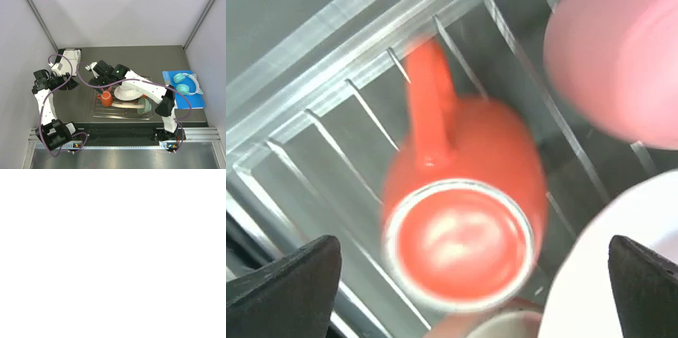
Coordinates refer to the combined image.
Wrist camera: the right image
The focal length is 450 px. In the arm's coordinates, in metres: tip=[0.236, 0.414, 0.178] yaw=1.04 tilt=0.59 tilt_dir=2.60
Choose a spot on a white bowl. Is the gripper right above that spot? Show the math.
White bowl: at (588, 334)
Spot straight below the gripper: (474, 218)
Error right in the image ≈ 0.055 m
Error up in the image ≈ -0.068 m
Image right, in the arm's axes = (cos(yaw), sin(yaw)) = (cos(1.04), sin(1.04)) = (0.506, 0.862)
Image up, in the arm's axes = (-sin(yaw), cos(yaw)) = (-0.862, 0.506)
Move = error right * image right + error up * image up = 0.055 * (0.506, 0.862) + (-0.068) * (-0.862, 0.506) = (0.086, 0.013) m
Target = tip + move = (0.236, 0.414) + (0.086, 0.013) = (0.322, 0.427) m
Length of the move = sqrt(0.086^2 + 0.013^2) = 0.087 m
Lined up (within 0.02 m)? 0.087 >= 0.02, so no
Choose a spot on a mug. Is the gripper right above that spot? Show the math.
Mug: at (464, 204)
Spot straight below the gripper: (474, 218)
Error right in the image ≈ -0.004 m
Error up in the image ≈ 0.006 m
Image right, in the arm's axes = (cos(yaw), sin(yaw)) = (cos(1.04), sin(1.04)) = (0.506, 0.862)
Image up, in the arm's axes = (-sin(yaw), cos(yaw)) = (-0.862, 0.506)
Move = error right * image right + error up * image up = -0.004 * (0.506, 0.862) + 0.006 * (-0.862, 0.506) = (-0.007, 0.000) m
Target = tip + move = (0.236, 0.414) + (-0.007, 0.000) = (0.229, 0.414) m
Length of the move = sqrt((-0.007)^2 + 0.000^2) = 0.007 m
Lined up (within 0.02 m)? 0.007 < 0.02, so yes
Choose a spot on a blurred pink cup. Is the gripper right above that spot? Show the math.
Blurred pink cup: at (661, 58)
Spot straight below the gripper: (474, 218)
Error right in the image ≈ 0.060 m
Error up in the image ≈ 0.061 m
Image right, in the arm's axes = (cos(yaw), sin(yaw)) = (cos(1.04), sin(1.04)) = (0.506, 0.862)
Image up, in the arm's axes = (-sin(yaw), cos(yaw)) = (-0.862, 0.506)
Move = error right * image right + error up * image up = 0.060 * (0.506, 0.862) + 0.061 * (-0.862, 0.506) = (-0.022, 0.083) m
Target = tip + move = (0.236, 0.414) + (-0.022, 0.083) = (0.214, 0.497) m
Length of the move = sqrt((-0.022)^2 + 0.083^2) = 0.086 m
Lined up (within 0.02 m)? 0.086 >= 0.02, so no
